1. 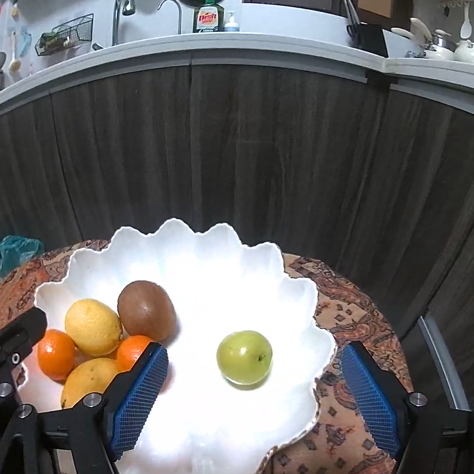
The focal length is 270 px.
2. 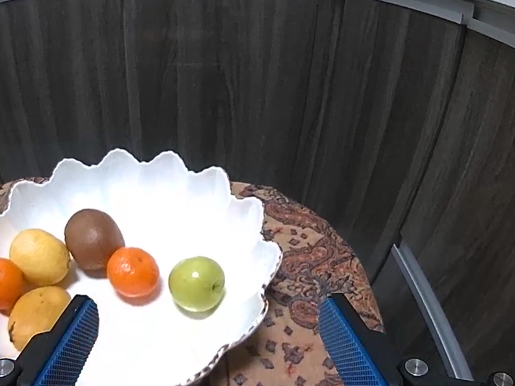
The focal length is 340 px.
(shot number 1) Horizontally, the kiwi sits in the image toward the left.
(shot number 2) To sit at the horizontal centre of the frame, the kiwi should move right.
